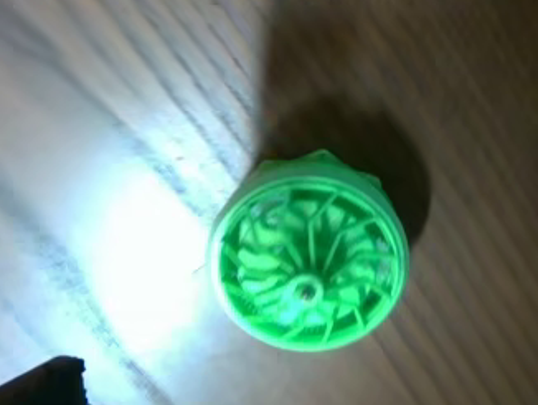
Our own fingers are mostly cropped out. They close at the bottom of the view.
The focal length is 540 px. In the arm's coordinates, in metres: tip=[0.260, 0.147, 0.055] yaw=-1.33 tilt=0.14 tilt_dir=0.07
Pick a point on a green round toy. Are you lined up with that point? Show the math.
Green round toy: pixel (309, 255)
Going straight down, the gripper lands at: (326, 280)
Gap right in the image ≈ -0.005 m
Gap up in the image ≈ 0.006 m
Image right, in the arm's axes = (cos(yaw), sin(yaw)) = (cos(-1.33), sin(-1.33)) = (0.238, -0.971)
Image up, in the arm's axes = (-sin(yaw), cos(yaw)) = (0.971, 0.238)
Move = gap right × image right + gap up × image up = -0.005 × (0.238, -0.971) + 0.006 × (0.971, 0.238) = (0.005, 0.006) m
New position = tip + move = (0.260, 0.147) + (0.005, 0.006) = (0.265, 0.153) m
Length of the move = √(0.005² + 0.006²) = 0.008 m
Lined up (within 0.02 m)? 0.008 < 0.02, so yes
